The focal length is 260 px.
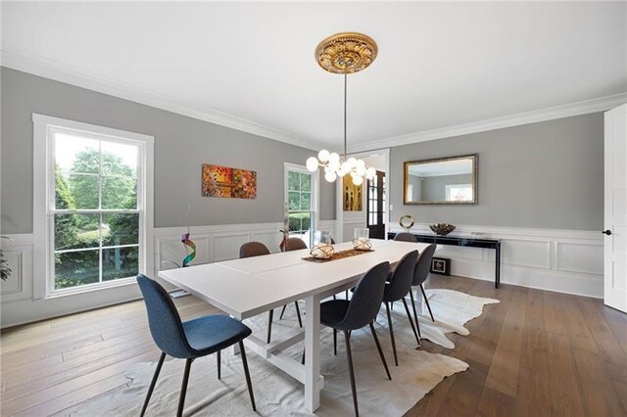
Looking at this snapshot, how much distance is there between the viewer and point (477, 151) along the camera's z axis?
4402 millimetres

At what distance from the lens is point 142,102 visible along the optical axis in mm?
3270

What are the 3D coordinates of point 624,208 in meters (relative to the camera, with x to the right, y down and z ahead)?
(3.51, 0.01, 2.96)

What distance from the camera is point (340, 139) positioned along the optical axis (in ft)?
17.8

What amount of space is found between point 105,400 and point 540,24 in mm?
4023

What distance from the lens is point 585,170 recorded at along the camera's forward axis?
11.7 ft

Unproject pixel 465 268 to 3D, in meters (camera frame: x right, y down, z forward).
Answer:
(2.62, 1.03, 4.49)

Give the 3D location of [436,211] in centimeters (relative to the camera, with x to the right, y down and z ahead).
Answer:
(227, 6, 483)

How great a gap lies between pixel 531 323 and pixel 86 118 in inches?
208

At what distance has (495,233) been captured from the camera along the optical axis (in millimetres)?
4262

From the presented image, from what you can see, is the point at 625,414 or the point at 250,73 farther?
the point at 250,73

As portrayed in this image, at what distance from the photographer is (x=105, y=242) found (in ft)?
10.2

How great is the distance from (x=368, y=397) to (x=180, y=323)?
124 centimetres

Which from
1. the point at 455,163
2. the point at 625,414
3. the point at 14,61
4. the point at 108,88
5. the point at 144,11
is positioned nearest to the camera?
the point at 625,414

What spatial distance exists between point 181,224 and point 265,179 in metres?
1.63

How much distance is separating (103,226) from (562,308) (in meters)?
5.54

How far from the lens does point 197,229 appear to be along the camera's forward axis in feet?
12.5

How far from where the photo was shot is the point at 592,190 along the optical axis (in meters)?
3.53

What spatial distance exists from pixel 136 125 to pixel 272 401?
337 centimetres

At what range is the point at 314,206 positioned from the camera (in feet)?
18.9

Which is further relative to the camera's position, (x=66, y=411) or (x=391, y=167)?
(x=391, y=167)

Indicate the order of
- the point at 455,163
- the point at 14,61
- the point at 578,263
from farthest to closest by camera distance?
the point at 455,163 > the point at 578,263 > the point at 14,61

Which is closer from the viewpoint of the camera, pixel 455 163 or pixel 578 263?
pixel 578 263
